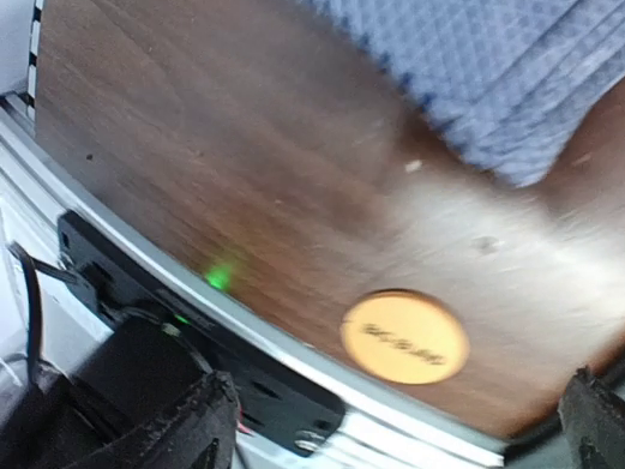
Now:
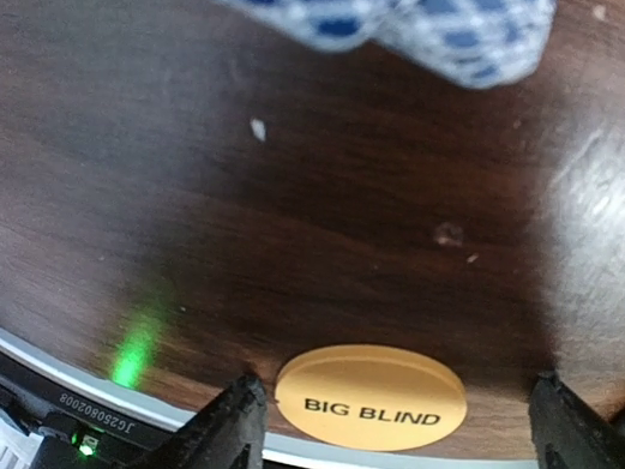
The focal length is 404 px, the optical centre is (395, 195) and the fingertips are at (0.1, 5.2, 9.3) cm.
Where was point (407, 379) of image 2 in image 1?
[436, 324]
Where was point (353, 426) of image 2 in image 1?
[386, 352]
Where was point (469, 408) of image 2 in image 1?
[466, 361]
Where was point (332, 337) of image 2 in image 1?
[402, 285]
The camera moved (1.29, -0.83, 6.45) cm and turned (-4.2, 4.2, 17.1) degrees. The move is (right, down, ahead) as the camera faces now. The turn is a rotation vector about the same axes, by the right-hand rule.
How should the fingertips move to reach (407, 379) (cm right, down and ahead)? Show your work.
Same point in image 1: (436, 324)
Lens distortion: significant, but it mostly cancels in the depth
Corrected for the turn = (436, 324) rotated by (4.2, -4.2, -17.1) degrees = (437, 279)
Shift in y = 279 - 379 = -100 px
Pixels from centre = 279 - 195 = 84 px
Depth = (focal length * move down - pixels from centre * move ahead) / shift = (404 * (-0.83) - 84 * 6.45) / (-100) = (-335.32 - 541.8) / (-100) = -877.12 / (-100) = 8.8 cm
Right of the camera: about 0.3 cm
Down from the camera: about 4.3 cm
From the fingertips = (right, down, depth) - fingertips = (0.3, 4.3, 8.8) - (0.1, 5.2, 9.3) = (0.2, -0.9, -0.5) cm
Between the fingers? maybe
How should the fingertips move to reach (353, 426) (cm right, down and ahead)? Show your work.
Same point in image 1: (386, 352)
Lens distortion: too large to triangulate
Depth by eye: about 9.6 cm
Right of the camera: about -1.1 cm
Down from the camera: about 6.2 cm
From the fingertips = (right, down, depth) - fingertips = (-1.1, 6.2, 9.6) - (0.1, 5.2, 9.3) = (-1.2, 1.0, 0.3) cm
Between the fingers? yes
